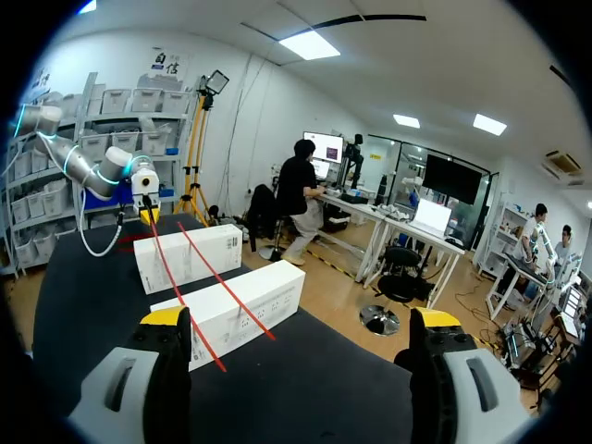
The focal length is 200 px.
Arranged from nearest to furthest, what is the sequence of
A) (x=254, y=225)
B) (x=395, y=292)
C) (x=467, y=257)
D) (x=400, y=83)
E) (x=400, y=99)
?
(x=395, y=292) < (x=254, y=225) < (x=400, y=83) < (x=400, y=99) < (x=467, y=257)

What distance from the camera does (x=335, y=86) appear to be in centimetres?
301.6

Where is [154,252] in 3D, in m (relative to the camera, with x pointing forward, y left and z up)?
(0.318, 0.302, -0.055)

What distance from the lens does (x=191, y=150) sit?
5.180 feet

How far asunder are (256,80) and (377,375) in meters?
3.29

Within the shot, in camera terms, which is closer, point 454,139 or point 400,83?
point 400,83

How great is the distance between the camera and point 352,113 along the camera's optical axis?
14.835 ft

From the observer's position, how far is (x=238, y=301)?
10.21 inches

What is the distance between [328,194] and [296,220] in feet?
1.46

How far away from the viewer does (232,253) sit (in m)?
0.49

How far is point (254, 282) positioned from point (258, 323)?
0.09 m

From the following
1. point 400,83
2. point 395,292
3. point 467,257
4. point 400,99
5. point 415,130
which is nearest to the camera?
point 395,292

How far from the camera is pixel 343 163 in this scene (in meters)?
3.06

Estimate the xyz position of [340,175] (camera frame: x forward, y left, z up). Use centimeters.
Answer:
(314.7, -66.8, 85.2)

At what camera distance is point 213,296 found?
0.843ft

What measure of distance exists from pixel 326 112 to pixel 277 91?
1518 mm

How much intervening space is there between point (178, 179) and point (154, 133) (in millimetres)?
799

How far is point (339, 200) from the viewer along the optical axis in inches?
75.56

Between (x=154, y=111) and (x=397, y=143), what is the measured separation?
591.3 cm

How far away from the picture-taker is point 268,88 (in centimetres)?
251.0

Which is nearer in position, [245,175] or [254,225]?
[254,225]

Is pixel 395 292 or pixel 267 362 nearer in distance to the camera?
pixel 267 362

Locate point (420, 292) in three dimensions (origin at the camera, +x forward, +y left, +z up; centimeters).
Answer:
(180.8, -134.6, -75.0)
